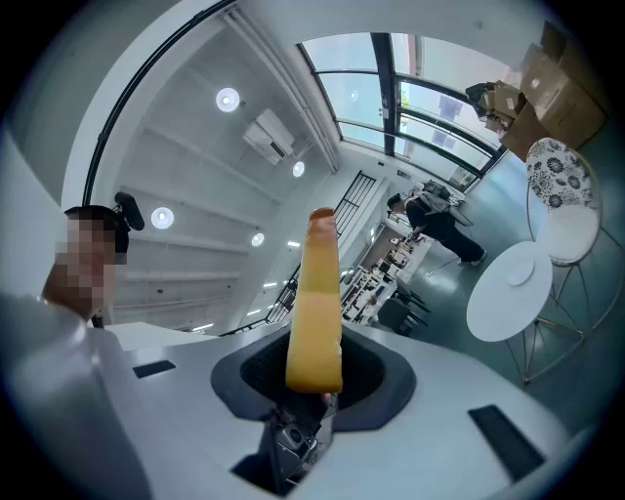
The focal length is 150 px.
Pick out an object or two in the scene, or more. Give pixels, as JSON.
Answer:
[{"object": "plate", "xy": [518, 273]}]

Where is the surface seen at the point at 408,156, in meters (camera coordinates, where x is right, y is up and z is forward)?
(2.754, 2.718, 3.398)

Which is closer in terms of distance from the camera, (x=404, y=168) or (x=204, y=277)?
(x=404, y=168)

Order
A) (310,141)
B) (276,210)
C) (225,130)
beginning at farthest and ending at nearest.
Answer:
(276,210), (310,141), (225,130)

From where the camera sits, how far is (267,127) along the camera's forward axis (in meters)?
3.094

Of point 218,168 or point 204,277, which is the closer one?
point 218,168

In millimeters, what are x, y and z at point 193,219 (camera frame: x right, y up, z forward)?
(-3795, 1013, 3916)

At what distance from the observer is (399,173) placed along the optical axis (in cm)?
390.8

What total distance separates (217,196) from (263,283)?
14.308 feet

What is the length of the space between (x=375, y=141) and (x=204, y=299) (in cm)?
930.9

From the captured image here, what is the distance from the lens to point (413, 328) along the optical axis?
2122mm

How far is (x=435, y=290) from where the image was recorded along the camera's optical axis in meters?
2.298

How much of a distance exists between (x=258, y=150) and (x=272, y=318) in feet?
22.300

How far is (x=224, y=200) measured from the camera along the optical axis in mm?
4326

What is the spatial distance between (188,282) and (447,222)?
7.642 meters

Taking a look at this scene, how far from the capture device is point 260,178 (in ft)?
15.520

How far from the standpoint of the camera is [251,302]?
23.038 feet

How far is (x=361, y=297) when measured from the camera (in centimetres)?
502.2
